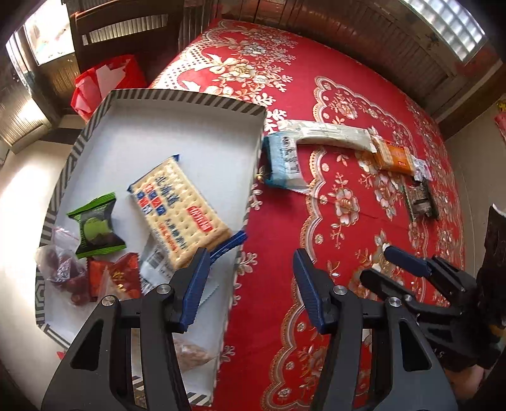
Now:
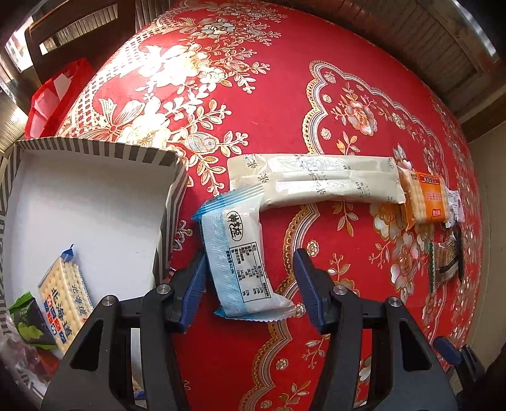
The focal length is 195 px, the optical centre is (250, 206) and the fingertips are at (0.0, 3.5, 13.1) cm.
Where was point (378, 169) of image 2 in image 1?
[357, 133]
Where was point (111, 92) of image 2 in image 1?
[192, 78]
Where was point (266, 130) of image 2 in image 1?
[294, 110]
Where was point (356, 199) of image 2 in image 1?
[345, 145]
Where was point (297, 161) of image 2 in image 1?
[313, 124]
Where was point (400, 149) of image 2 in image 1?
[373, 128]
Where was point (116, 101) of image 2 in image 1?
[199, 84]
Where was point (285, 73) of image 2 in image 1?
[301, 82]
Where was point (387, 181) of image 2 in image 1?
[363, 139]
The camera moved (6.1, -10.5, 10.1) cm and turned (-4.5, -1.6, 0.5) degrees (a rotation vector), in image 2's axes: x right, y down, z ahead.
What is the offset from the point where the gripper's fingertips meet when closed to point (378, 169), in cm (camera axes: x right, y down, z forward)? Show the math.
Match in image 1: (357, 133)
Lens distortion: too large to triangulate
Depth ≈ 14.3 cm
Right of the camera ≈ 11.3 cm
Down from the camera ≈ -3.3 cm
From the fingertips = (right, down, depth) - fingertips = (11.3, -3.3, 14.3) - (0.0, 3.5, 13.1) = (11.3, -6.8, 1.2) cm
Is that point where the fingertips would close? no
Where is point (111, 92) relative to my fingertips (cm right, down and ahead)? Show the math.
Match in image 1: (192, 78)
Lens distortion: too large to triangulate
Depth ≈ 14.4 cm
Right of the camera ≈ -15.1 cm
Down from the camera ≈ -12.4 cm
From the fingertips = (right, down, depth) - fingertips = (-15.1, -12.4, 14.4) - (0.0, 3.5, 13.1) = (-15.1, -15.9, 1.3) cm
Is that point where the fingertips would close? no
